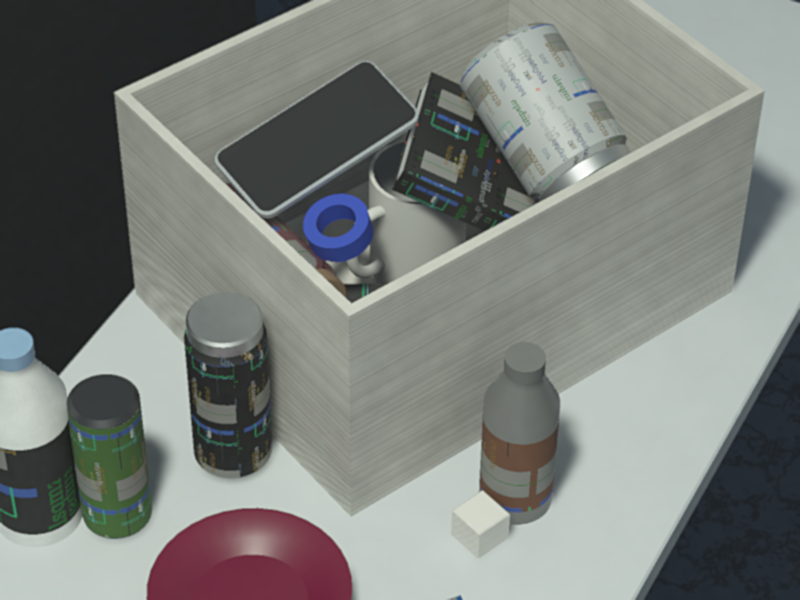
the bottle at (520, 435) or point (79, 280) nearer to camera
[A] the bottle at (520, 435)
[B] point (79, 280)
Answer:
[A] the bottle at (520, 435)
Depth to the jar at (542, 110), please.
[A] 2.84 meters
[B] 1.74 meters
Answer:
[B] 1.74 meters
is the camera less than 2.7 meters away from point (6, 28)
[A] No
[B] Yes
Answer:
[B] Yes
